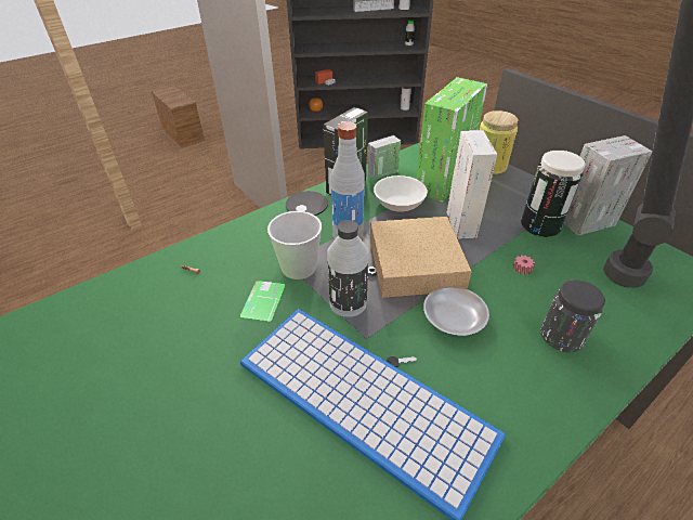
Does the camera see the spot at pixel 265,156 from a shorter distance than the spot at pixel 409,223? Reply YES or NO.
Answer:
NO.
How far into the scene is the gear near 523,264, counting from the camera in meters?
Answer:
0.814 metres.
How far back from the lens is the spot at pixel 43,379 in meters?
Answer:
0.666 metres.
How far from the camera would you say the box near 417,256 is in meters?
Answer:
0.786 metres.
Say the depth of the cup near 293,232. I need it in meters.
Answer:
0.828 metres.
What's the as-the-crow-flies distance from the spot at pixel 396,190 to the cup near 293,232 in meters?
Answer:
0.289 metres.
